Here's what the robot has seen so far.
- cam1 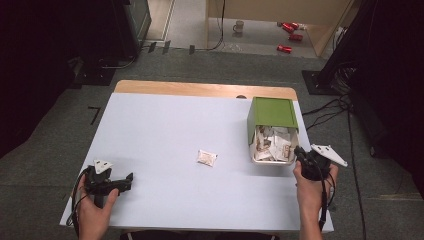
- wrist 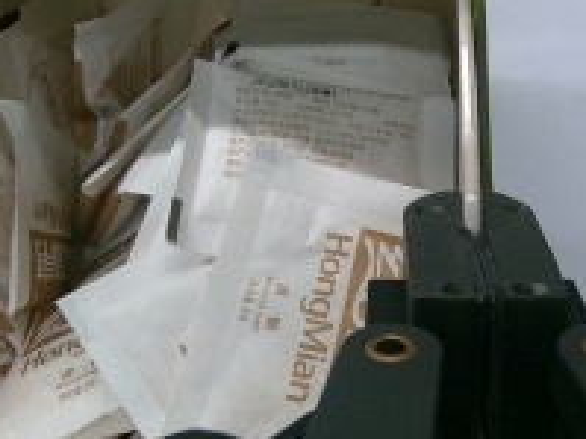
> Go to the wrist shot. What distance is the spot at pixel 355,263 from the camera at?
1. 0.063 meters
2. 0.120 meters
2. 0.120 meters
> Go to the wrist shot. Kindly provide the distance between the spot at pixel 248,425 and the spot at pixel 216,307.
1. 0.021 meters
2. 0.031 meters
1. 0.021 meters
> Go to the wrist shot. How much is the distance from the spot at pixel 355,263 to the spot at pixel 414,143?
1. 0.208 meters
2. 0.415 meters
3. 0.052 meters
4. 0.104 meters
3. 0.052 meters
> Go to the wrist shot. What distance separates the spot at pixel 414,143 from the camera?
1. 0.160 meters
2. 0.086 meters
1. 0.160 meters
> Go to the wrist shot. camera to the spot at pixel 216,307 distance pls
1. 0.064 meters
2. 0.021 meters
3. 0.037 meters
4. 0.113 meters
4. 0.113 meters
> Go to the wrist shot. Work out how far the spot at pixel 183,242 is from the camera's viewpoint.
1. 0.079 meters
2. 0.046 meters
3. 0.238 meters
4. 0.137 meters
4. 0.137 meters
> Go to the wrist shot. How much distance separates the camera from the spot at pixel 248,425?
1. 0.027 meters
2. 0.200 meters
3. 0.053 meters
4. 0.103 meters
4. 0.103 meters
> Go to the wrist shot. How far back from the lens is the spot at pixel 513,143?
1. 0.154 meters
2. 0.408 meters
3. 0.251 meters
3. 0.251 meters
